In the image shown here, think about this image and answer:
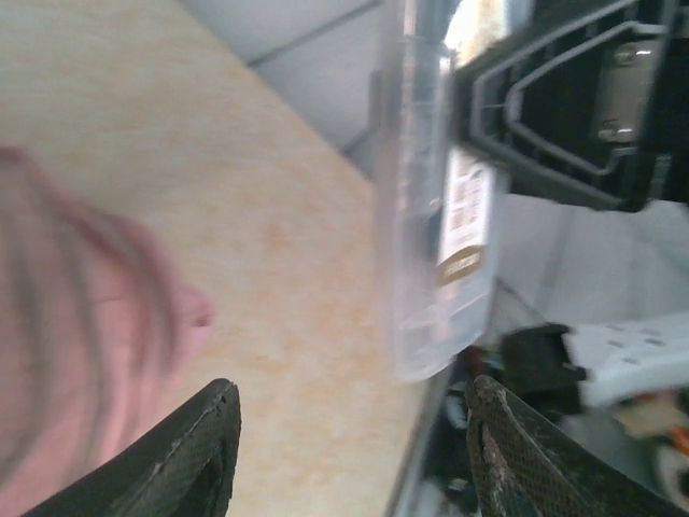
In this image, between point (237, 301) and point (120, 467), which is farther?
point (237, 301)

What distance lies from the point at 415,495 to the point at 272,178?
391 millimetres

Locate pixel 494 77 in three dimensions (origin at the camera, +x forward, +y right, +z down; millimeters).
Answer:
(102, 37, -44)

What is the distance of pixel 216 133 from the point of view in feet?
1.736

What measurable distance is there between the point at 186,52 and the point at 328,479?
568mm

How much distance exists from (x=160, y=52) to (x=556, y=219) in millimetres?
612

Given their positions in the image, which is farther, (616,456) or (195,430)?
(616,456)

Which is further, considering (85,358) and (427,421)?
(427,421)

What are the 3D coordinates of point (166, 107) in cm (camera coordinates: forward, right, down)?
(50.1, -20.9, -18.1)

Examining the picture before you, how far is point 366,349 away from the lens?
0.465 meters

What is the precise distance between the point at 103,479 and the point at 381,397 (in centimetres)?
40.3

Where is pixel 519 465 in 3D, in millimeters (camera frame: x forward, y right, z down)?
(74, 31, 37)

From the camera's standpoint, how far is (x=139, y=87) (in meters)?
0.492

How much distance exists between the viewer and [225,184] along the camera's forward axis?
19.10 inches

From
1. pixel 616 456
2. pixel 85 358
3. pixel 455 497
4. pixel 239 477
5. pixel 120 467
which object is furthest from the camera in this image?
pixel 616 456

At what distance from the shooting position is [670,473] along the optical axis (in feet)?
2.053

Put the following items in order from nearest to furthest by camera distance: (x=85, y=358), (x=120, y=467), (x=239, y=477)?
(x=120, y=467), (x=85, y=358), (x=239, y=477)

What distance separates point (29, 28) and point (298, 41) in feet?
1.201

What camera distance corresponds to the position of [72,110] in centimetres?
41.9

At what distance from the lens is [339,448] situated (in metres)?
0.377

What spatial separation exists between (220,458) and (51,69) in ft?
1.640

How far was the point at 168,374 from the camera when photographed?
0.950ft

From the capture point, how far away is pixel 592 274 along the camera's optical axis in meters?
0.658
